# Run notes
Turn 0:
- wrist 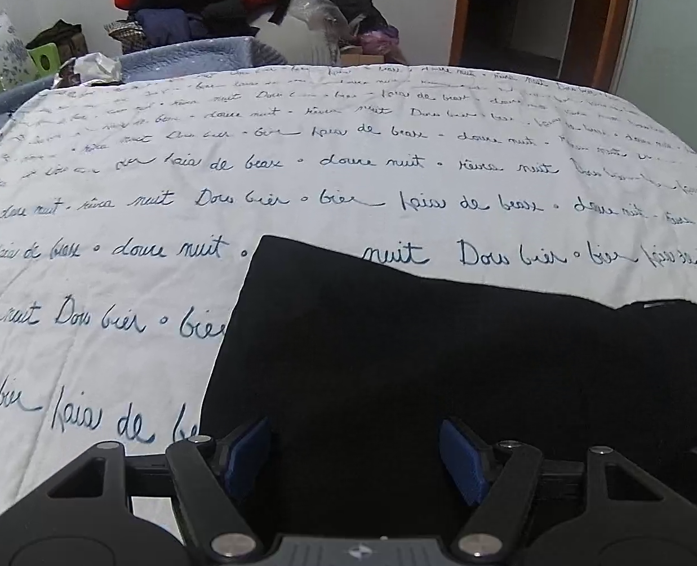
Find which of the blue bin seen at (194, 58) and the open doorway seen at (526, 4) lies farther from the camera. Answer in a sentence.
The open doorway is more distant.
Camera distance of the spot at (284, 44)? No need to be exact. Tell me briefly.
Depth: 168cm.
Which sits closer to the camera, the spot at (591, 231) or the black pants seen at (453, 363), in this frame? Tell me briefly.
The black pants seen at (453, 363).
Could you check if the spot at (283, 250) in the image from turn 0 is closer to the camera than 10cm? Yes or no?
No
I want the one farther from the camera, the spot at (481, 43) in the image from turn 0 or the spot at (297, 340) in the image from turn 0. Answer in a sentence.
The spot at (481, 43) in the image from turn 0 is the farther one.
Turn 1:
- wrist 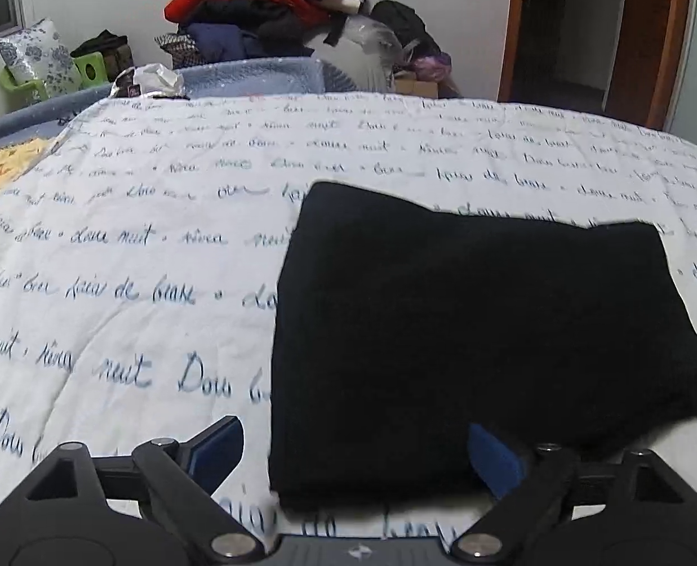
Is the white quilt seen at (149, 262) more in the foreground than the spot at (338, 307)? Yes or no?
No
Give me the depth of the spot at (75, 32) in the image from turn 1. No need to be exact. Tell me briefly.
Somewhere near 202cm.
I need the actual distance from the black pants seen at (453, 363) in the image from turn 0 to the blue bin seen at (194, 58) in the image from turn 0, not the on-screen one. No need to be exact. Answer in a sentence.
I get 102cm.
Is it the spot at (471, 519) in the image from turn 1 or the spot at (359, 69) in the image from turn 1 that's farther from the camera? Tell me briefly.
The spot at (359, 69) in the image from turn 1.
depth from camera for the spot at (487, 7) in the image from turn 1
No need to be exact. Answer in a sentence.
The camera is 189cm from the spot at (487, 7) in the image from turn 1.
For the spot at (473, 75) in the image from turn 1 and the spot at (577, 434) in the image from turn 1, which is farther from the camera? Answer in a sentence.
The more distant is the spot at (473, 75) in the image from turn 1.
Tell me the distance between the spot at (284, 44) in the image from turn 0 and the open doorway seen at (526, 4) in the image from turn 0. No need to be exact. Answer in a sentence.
They're about 268cm apart.
